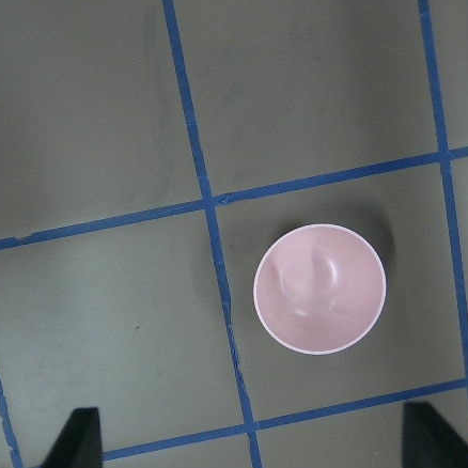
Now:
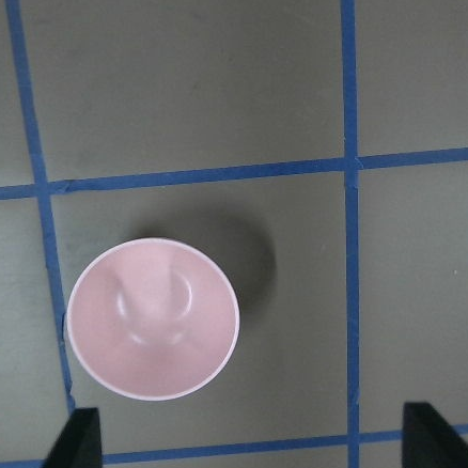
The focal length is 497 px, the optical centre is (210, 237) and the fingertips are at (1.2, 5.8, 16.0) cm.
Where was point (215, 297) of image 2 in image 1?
[360, 268]
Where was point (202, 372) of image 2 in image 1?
[358, 328]
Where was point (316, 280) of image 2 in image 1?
[427, 251]
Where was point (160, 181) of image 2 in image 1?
[299, 186]
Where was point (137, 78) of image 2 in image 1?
[276, 109]
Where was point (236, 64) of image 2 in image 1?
[349, 90]
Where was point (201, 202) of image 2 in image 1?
[332, 199]
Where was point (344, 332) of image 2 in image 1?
[453, 291]
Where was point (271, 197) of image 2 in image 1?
[386, 188]
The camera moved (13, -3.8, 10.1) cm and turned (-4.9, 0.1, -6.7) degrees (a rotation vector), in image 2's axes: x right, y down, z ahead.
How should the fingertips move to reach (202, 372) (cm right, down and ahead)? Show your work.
Match in image 1: (358, 328)
Lens distortion: small
Without the rotation = (358, 328) rotated by (4.9, -0.1, 6.7) degrees = (346, 301)
Disparity in x = 346 - 202 = 144 px
Pixels from centre = 346 - 210 = 136 px
Depth = (focal length * move right - pixels from centre * move ahead) / disparity = (497 * 13 - 136 * 10.1) / 144 = (6461 - 1373.6) / 144 = 5087.4 / 144 = 35.3 cm
Right of the camera = (x - centre x) * depth / focal length = (202 - 210) * 35.3 / 497 = -0.6 cm
Down from the camera = (y - centre y) * depth / focal length = (372 - 237) * 35.3 / 497 = 9.6 cm
Offset = (right, down, depth) - fingertips = (-0.6, 9.6, 35.3) - (1.2, 5.8, 16.0) = (-1.8, 3.8, 19.3) cm
Between the fingers? no
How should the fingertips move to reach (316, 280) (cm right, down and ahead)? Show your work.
Match in image 1: (427, 251)
Lens distortion: small
Without the rotation = (427, 251) rotated by (4.9, -0.1, 6.7) degrees = (425, 234)
Disparity in x = 425 - 316 = 109 px
Pixels from centre = 425 - 210 = 215 px
Depth = (focal length * move right - pixels from centre * move ahead) / disparity = (497 * 13 - 215 * 10.1) / 109 = (6461 - 2171.5) / 109 = 4289.5 / 109 = 39.4 cm
Right of the camera = (x - centre x) * depth / focal length = (316 - 210) * 39.4 / 497 = 8.4 cm
Down from the camera = (y - centre y) * depth / focal length = (280 - 237) * 39.4 / 497 = 3.4 cm
Offset = (right, down, depth) - fingertips = (8.4, 3.4, 39.4) - (1.2, 5.8, 16.0) = (7.2, -2.4, 23.4) cm
Between the fingers? no
